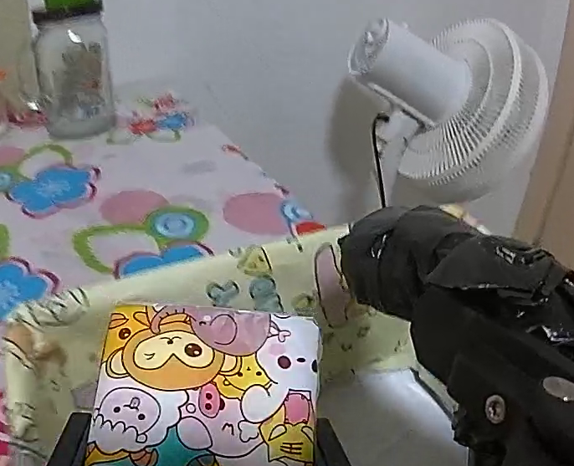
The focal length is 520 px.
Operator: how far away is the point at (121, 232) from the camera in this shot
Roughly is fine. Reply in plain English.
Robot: That's 36 cm.
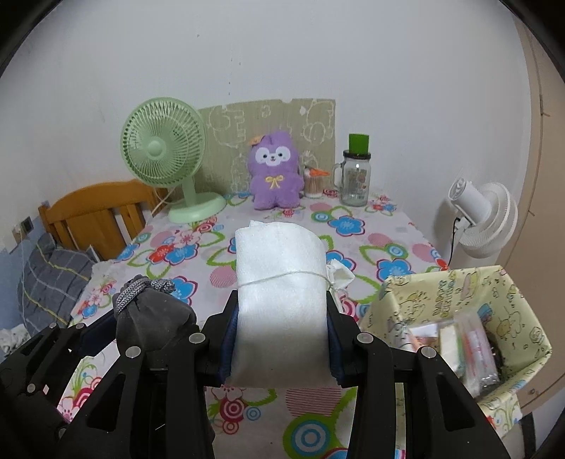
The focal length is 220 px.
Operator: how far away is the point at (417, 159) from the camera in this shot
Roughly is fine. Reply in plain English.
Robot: That's 59 cm.
